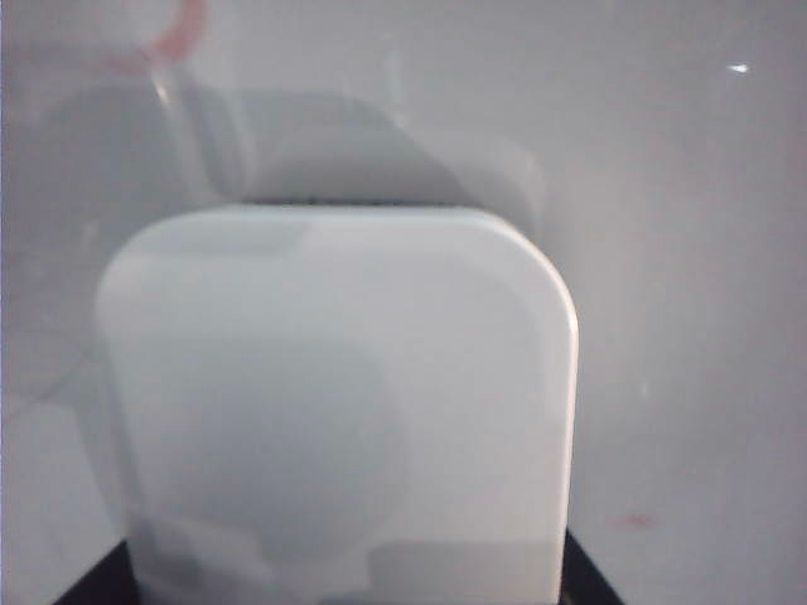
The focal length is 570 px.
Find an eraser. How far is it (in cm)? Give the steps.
Pixel: (339, 405)
Opposite edges: (119, 405), (574, 405)
Apparent span = 574 - 119 = 455 px
True span ≈ 6.3 cm
Depth = focal length * true span / apparent span = 570 * 6.3 / 455 = 7.9 cm
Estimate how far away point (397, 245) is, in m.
0.076
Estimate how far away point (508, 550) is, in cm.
8.5
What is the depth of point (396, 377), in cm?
7.9
